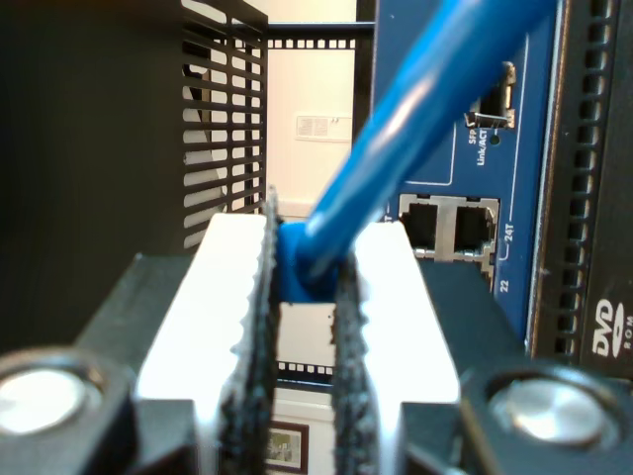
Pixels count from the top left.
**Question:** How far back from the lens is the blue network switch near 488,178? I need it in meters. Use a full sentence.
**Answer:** The blue network switch near 488,178 sits 0.157 m from the camera.

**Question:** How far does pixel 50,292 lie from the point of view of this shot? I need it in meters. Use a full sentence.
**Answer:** The estimated depth of pixel 50,292 from the camera is 0.276 m.

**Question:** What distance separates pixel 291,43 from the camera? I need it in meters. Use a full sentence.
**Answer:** From the viewpoint of this photo, pixel 291,43 is 0.826 m away.

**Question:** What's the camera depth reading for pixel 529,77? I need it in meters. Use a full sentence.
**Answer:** The image puts pixel 529,77 at a depth of 0.150 m.

